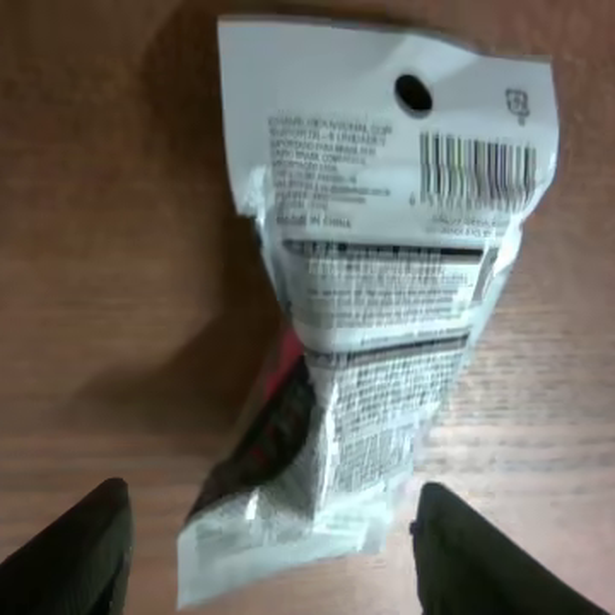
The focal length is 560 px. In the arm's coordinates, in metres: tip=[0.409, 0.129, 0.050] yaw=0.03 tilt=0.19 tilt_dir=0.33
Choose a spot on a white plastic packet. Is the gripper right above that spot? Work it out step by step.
White plastic packet: at (392, 128)
Where the gripper would land: (233, 361)
Error right in the picture ≈ 0.028 m
Error up in the picture ≈ 0.060 m
Picture right, in the arm's axes = (cos(yaw), sin(yaw)) = (cos(0.03), sin(0.03)) = (1.000, 0.030)
Picture up, in the arm's axes = (-sin(yaw), cos(yaw)) = (-0.030, 1.000)
Move = error right × picture right + error up × picture up = 0.028 × (1.000, 0.030) + 0.060 × (-0.030, 1.000) = (0.026, 0.061) m
Target = tip + move = (0.409, 0.129) + (0.026, 0.061) = (0.435, 0.190) m
Distance to move = √(0.026² + 0.061²) = 0.066 m
Lined up (within 0.02 m)? 0.066 ≥ 0.02, so no
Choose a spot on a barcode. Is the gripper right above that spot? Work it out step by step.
Barcode: at (475, 171)
Where the gripper would land: (233, 361)
Error right in the picture ≈ 0.045 m
Error up in the picture ≈ 0.052 m
Picture right, in the arm's axes = (cos(yaw), sin(yaw)) = (cos(0.03), sin(0.03)) = (1.000, 0.030)
Picture up, in the arm's axes = (-sin(yaw), cos(yaw)) = (-0.030, 1.000)
Move = error right × picture right + error up × picture up = 0.045 × (1.000, 0.030) + 0.052 × (-0.030, 1.000) = (0.043, 0.053) m
Target = tip + move = (0.409, 0.129) + (0.043, 0.053) = (0.452, 0.182) m
Distance to move = √(0.043² + 0.053²) = 0.068 m
Lined up (within 0.02 m)? 0.068 ≥ 0.02, so no
